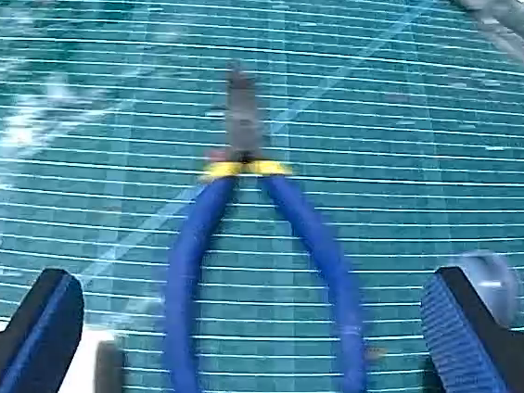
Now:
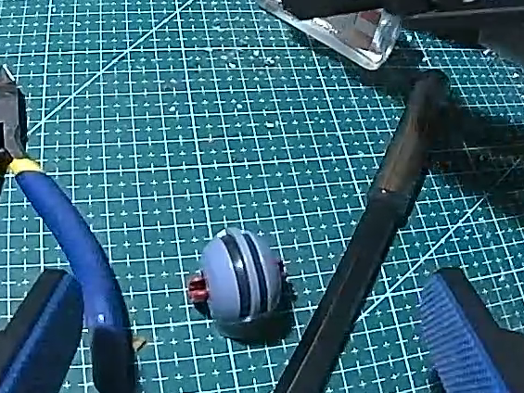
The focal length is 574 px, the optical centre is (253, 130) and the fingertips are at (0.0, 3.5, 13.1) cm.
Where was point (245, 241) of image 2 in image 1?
[499, 262]
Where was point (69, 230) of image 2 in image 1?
[318, 238]
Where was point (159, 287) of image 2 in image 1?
[389, 300]
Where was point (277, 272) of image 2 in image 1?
[514, 292]
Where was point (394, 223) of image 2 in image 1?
out of view
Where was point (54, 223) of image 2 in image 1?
[303, 230]
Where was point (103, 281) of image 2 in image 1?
[351, 293]
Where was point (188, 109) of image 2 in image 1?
[414, 124]
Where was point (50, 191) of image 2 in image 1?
[297, 196]
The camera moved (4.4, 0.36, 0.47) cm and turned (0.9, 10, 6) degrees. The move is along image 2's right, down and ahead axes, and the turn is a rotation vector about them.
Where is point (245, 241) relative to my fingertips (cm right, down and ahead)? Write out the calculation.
Match in image 1: (499, 262)
Lens distortion: too large to triangulate
Depth ≈ 13.9 cm
Right of the camera = (x - centre x) * depth / focal length = (245 - 253) * 13.9 / 574 = -0.2 cm
Down from the camera = (y - centre y) * depth / focal length = (241 - 130) * 13.9 / 574 = 2.7 cm
Offset = (right, down, depth) - fingertips = (-0.2, 2.7, 13.9) - (0.0, 3.5, 13.1) = (-0.2, -0.8, 0.8) cm
Between the fingers? maybe
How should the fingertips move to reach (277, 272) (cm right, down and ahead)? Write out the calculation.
Match in image 1: (514, 292)
Lens distortion: too large to triangulate
Depth ≈ 14.0 cm
Right of the camera = (x - centre x) * depth / focal length = (277 - 253) * 14.0 / 574 = 0.6 cm
Down from the camera = (y - centre y) * depth / focal length = (272 - 130) * 14.0 / 574 = 3.5 cm
Offset = (right, down, depth) - fingertips = (0.6, 3.5, 14.0) - (0.0, 3.5, 13.1) = (0.6, 0.0, 0.9) cm
Between the fingers? maybe
